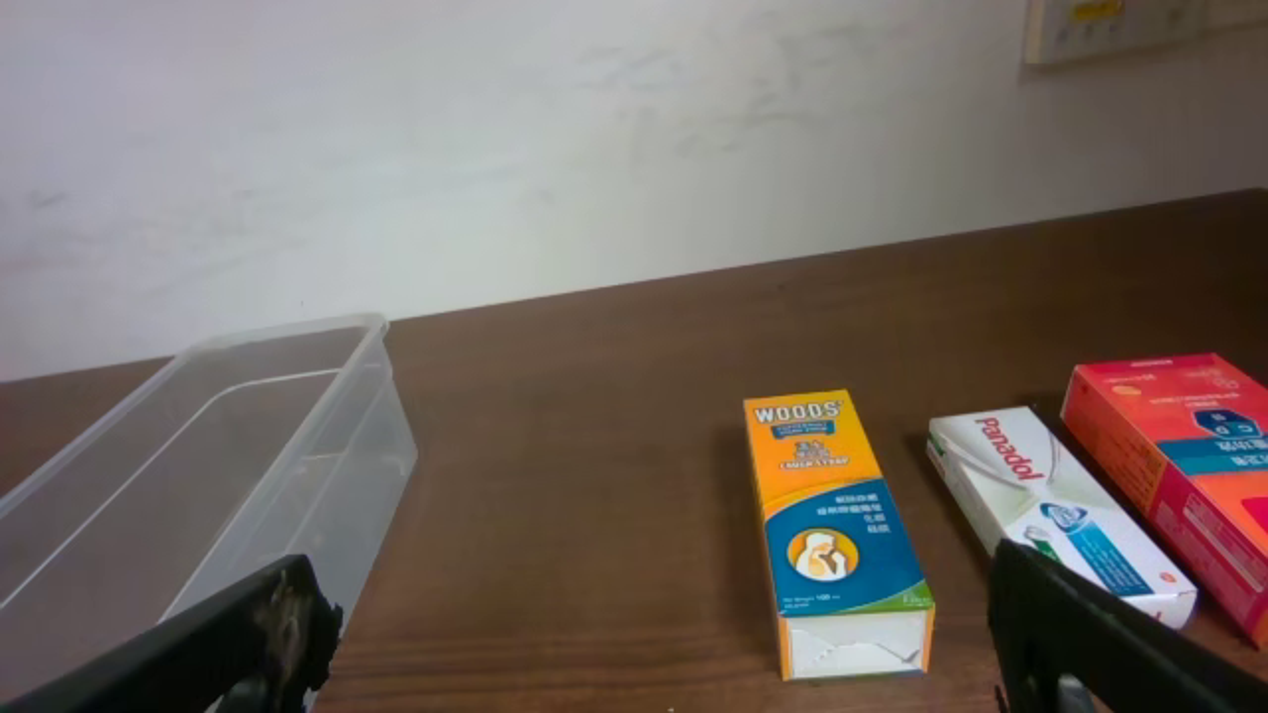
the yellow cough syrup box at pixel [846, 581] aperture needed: 5.5 cm
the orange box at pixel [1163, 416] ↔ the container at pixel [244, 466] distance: 52.1 cm
